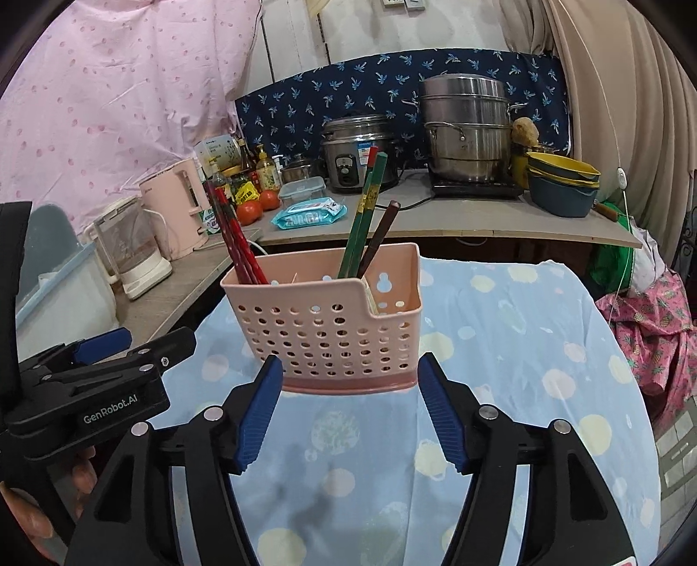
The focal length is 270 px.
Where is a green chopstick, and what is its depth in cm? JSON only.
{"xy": [381, 160], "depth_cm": 22.0}
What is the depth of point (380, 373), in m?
0.273
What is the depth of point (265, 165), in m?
0.959
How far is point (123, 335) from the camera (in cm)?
16.3
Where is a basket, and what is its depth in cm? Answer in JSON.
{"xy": [310, 319], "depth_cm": 23.4}
